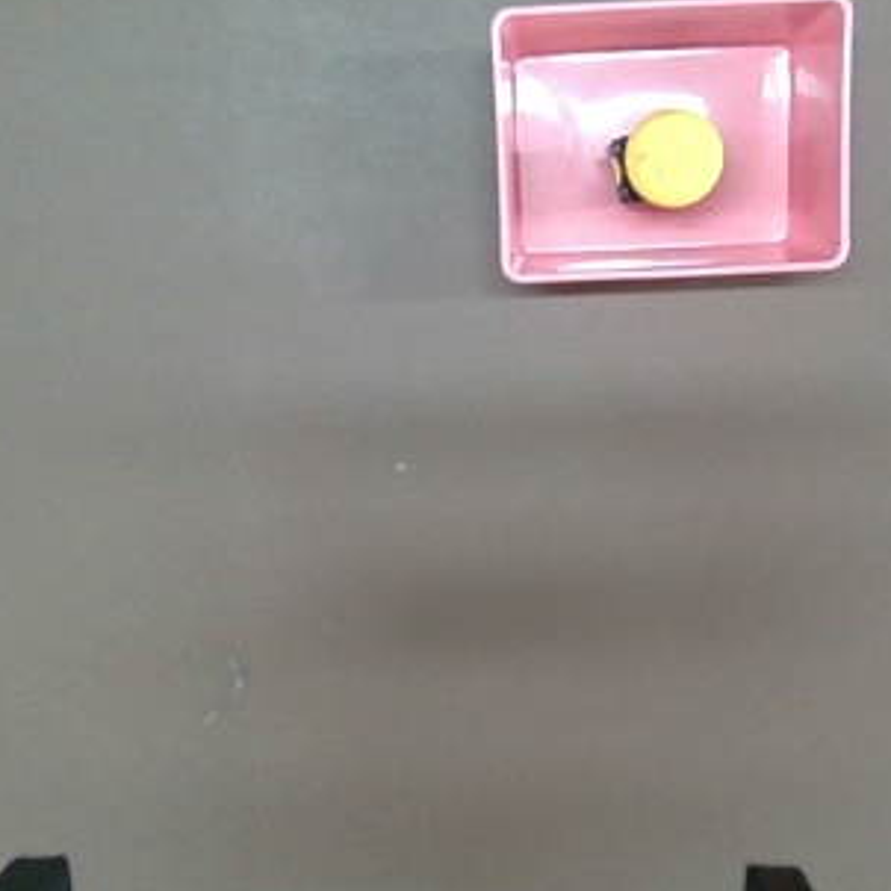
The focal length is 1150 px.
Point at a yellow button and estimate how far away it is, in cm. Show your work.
Pixel: (674, 151)
Edge pixels: (623, 159), (721, 159)
Size in the image = 721 - 623 = 98 px
Actual size ~ 3.9 cm
Distance = focal length * actual size / size in the image = 1150 * 3.9 / 98 = 45.8 cm
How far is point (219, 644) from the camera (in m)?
0.59
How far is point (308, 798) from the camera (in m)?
0.60
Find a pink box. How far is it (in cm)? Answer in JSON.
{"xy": [759, 63], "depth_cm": 51.8}
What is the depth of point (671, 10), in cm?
46.0
